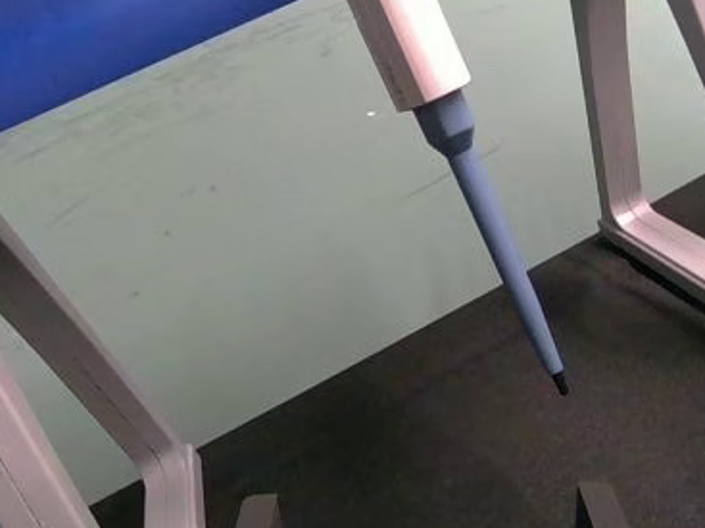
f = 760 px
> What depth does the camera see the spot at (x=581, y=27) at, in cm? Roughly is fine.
Its depth is about 34cm.
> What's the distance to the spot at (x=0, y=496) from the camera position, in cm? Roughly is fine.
24cm, roughly.
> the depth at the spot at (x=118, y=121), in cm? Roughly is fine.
It's roughly 63cm from the lens.
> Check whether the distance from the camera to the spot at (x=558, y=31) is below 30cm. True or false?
False.
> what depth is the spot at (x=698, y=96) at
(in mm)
About 757mm.
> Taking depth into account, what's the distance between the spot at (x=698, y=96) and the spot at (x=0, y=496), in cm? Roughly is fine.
I'd say 74cm.
